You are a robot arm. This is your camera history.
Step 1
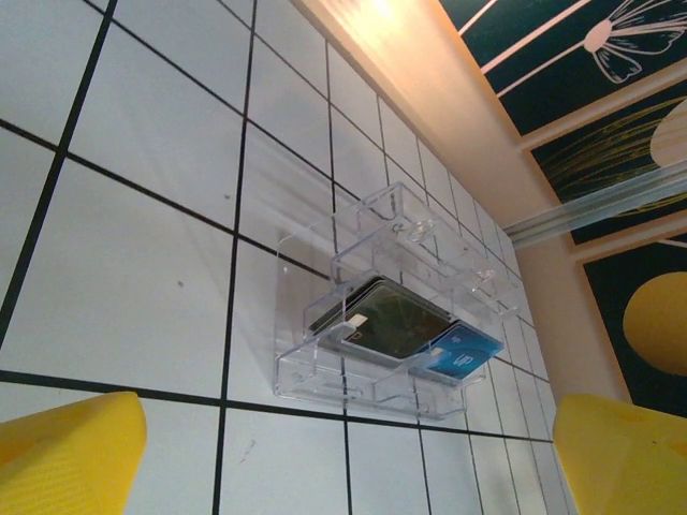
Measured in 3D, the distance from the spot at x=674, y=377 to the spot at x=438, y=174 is 51.6 centimeters.
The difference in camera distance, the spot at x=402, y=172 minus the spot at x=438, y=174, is -11.3 centimeters.
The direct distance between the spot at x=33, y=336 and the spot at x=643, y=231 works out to 93.6 centimeters.
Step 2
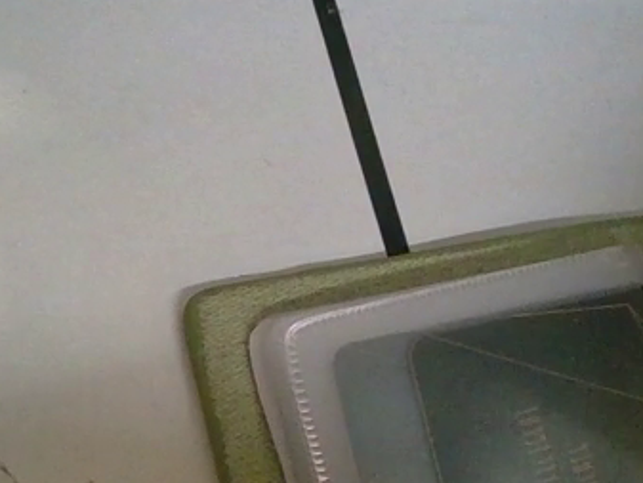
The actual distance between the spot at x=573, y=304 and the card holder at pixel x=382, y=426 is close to 3.6 centimeters.
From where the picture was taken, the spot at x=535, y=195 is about 12.6 centimeters away.
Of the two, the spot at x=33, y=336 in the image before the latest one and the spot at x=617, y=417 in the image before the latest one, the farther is the spot at x=33, y=336 in the image before the latest one.
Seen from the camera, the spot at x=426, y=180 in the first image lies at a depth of 58.1 centimeters.
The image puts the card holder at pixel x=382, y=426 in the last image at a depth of 9.6 centimeters.
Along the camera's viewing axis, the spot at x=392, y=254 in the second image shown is 11.3 centimeters out.
